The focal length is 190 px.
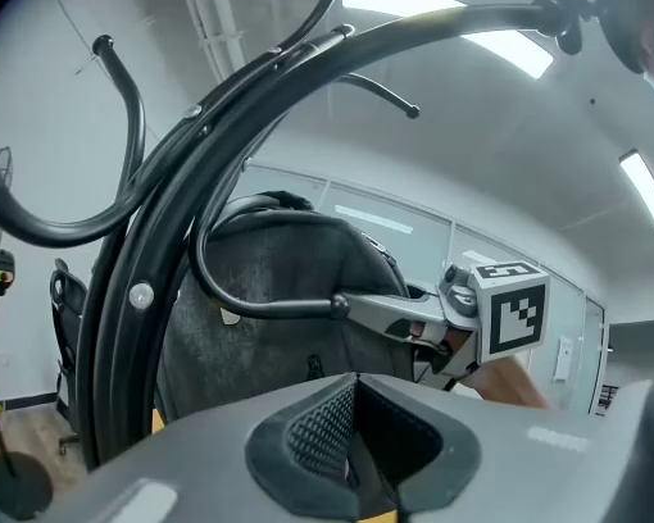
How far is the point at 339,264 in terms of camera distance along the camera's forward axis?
0.171 meters

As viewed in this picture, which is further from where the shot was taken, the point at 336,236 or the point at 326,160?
the point at 326,160

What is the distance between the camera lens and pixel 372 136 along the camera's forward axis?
5.466 ft

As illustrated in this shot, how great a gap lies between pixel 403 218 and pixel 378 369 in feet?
4.732

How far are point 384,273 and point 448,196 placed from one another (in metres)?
1.743

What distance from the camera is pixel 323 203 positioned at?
147.6 centimetres

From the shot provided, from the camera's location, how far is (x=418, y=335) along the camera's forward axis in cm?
15.0

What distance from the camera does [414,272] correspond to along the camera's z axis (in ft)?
4.245

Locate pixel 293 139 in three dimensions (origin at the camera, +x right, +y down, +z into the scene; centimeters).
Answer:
(-33.5, -114.1, 168.7)

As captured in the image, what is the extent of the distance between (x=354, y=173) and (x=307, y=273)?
159.0 cm

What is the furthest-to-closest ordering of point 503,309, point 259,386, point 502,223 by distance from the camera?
point 502,223, point 259,386, point 503,309

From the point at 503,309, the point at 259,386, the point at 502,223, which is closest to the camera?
the point at 503,309

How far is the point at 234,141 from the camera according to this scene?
0.280ft

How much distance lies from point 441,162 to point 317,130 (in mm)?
1212

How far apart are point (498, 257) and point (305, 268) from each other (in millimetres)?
1858

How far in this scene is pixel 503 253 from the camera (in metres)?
1.302

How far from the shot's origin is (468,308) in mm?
134

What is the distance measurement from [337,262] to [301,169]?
63.16 inches

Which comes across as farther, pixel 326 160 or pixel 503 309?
pixel 326 160

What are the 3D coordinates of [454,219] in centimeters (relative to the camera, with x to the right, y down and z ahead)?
(104.6, -37.3, 140.0)

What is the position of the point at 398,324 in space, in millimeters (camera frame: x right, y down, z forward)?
(62, 56, 156)

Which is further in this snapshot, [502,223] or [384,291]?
[502,223]

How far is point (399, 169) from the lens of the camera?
1.557 m
